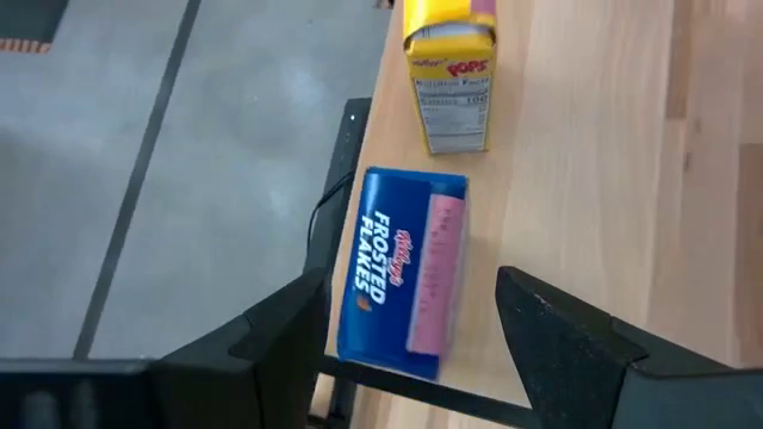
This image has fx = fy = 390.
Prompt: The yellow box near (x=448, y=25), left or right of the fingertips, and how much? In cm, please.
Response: right: 1.5 cm

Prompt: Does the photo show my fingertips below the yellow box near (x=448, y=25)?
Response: yes

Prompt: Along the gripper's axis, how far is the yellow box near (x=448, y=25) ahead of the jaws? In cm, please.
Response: 7.2 cm

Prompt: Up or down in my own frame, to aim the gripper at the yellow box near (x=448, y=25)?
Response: up

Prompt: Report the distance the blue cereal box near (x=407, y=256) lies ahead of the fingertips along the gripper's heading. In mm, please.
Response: 24 mm

